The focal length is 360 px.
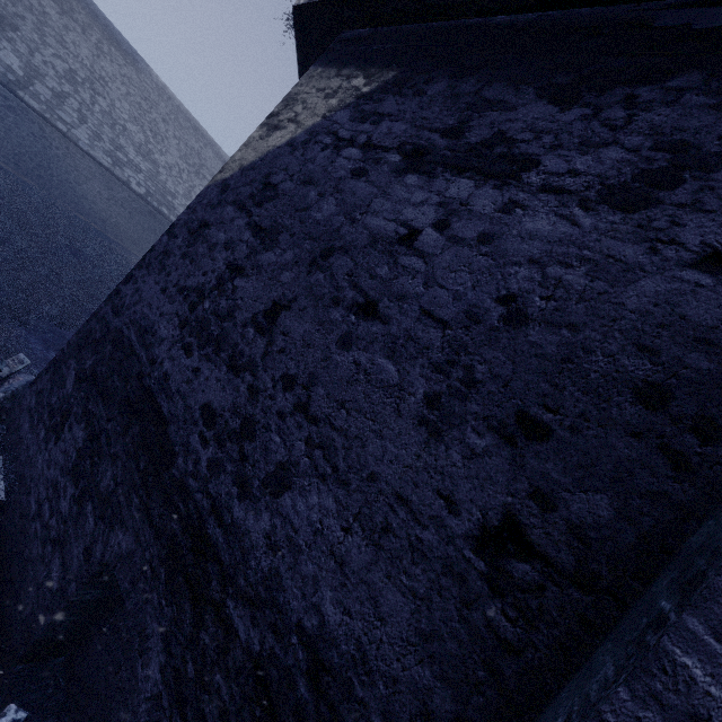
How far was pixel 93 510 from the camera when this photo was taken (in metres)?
3.32

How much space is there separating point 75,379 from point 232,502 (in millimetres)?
3349

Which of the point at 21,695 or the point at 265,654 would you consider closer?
the point at 265,654

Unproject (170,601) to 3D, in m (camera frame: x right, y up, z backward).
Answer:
(-1.33, -1.68, -2.52)

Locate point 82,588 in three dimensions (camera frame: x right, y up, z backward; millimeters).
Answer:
(-2330, -1905, -3025)

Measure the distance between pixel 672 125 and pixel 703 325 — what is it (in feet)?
4.37

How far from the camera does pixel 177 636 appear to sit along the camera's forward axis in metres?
2.38

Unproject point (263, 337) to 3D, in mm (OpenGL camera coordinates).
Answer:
(-843, 200, -3117)

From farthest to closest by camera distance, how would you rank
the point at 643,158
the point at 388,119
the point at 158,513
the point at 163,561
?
1. the point at 388,119
2. the point at 158,513
3. the point at 163,561
4. the point at 643,158

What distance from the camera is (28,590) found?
331cm

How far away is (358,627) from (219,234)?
4.14 m

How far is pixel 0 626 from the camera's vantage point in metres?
3.30

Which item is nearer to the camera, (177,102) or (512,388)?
(512,388)

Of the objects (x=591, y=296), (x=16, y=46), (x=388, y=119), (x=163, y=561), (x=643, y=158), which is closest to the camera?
(x=591, y=296)

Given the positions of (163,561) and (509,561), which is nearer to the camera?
(509,561)

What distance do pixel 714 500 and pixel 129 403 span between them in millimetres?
4428

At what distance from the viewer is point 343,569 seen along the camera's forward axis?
2.04 metres

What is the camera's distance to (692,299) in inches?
68.9

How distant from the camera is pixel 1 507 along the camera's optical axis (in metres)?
4.13

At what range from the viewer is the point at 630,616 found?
1178mm

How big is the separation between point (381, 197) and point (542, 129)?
127 cm

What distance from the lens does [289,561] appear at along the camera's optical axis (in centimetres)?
222

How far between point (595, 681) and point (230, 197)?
518cm
